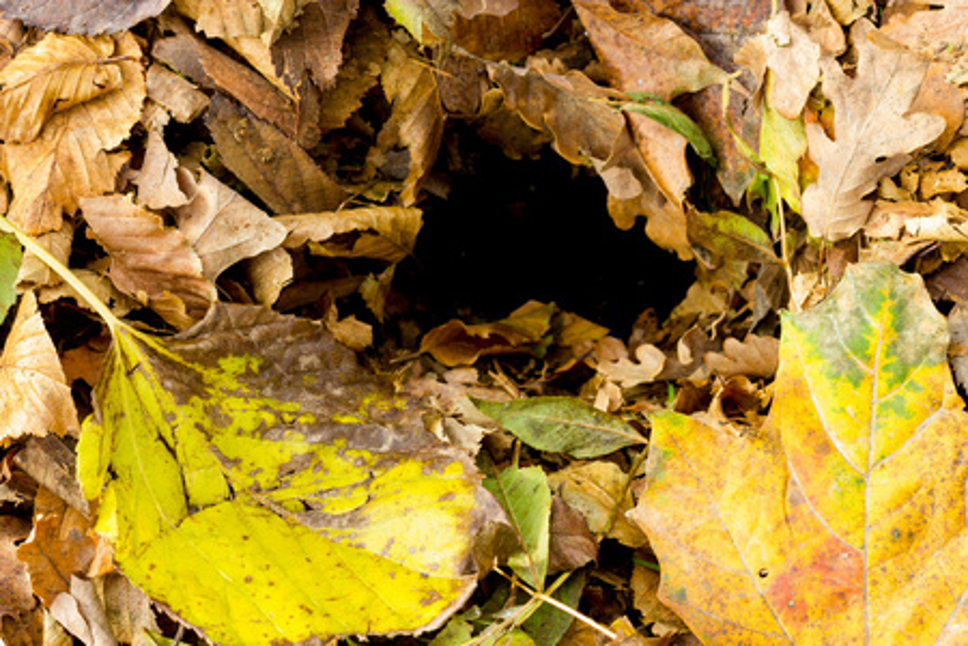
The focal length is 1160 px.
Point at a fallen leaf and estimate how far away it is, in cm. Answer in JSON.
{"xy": [863, 134], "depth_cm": 28.5}
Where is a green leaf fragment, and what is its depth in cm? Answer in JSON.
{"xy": [562, 425], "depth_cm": 31.3}
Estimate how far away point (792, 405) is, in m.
0.263
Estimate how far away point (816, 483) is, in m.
0.259
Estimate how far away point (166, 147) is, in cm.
31.0
